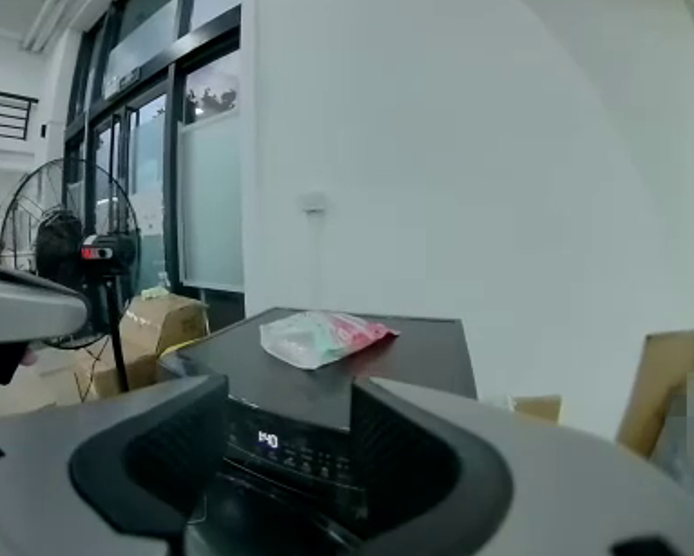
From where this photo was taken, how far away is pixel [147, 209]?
186.1 cm
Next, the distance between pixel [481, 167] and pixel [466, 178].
6.4 cm
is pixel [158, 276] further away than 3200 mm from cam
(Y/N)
N
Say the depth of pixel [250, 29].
104.2 cm
